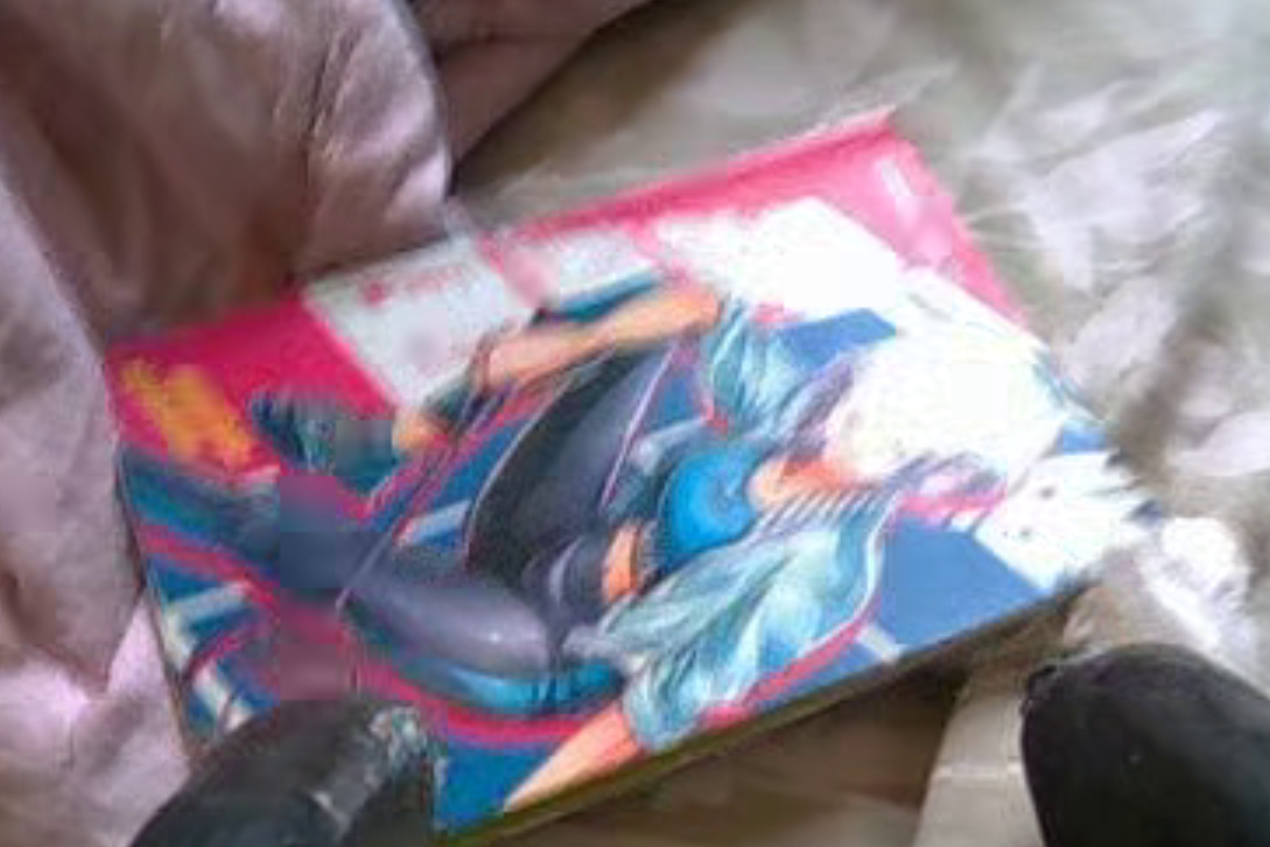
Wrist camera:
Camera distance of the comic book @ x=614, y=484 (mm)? 329 mm
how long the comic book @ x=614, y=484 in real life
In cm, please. 21.3 cm
